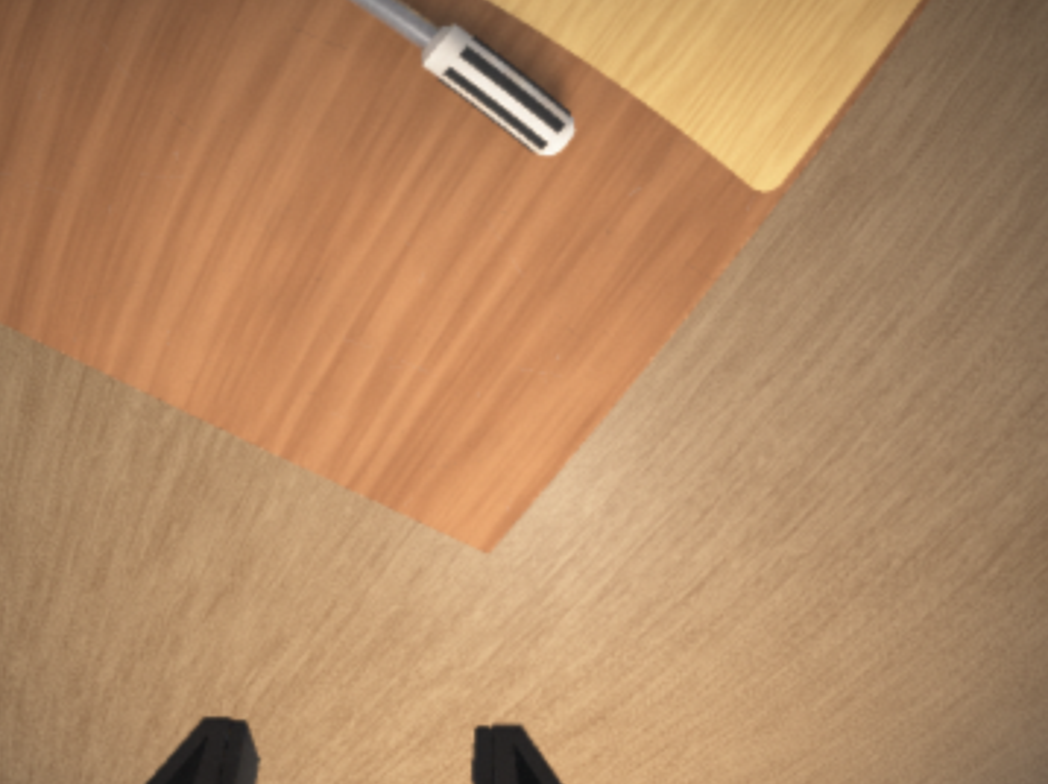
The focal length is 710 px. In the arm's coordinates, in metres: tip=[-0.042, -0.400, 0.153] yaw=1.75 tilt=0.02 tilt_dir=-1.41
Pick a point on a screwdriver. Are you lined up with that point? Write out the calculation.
Screwdriver: at (443, 51)
Where the gripper would land: (415, 276)
Error right in the picture ≈ 0.010 m
Error up in the picture ≈ 0.087 m
Picture right, in the arm's axes = (cos(yaw), sin(yaw)) = (cos(1.75), sin(1.75)) = (-0.178, 0.984)
Picture up, in the arm's axes = (-sin(yaw), cos(yaw)) = (-0.984, -0.178)
Move = error right × picture right + error up × picture up = 0.010 × (-0.178, 0.984) + 0.087 × (-0.984, -0.178) = (-0.087, -0.006) m
New position = tip + move = (-0.042, -0.400) + (-0.087, -0.006) = (-0.129, -0.406) m
Distance to move = √((-0.087)² + (-0.006)²) = 0.087 m
Lined up (within 0.02 m)? 0.087 ≥ 0.02, so no
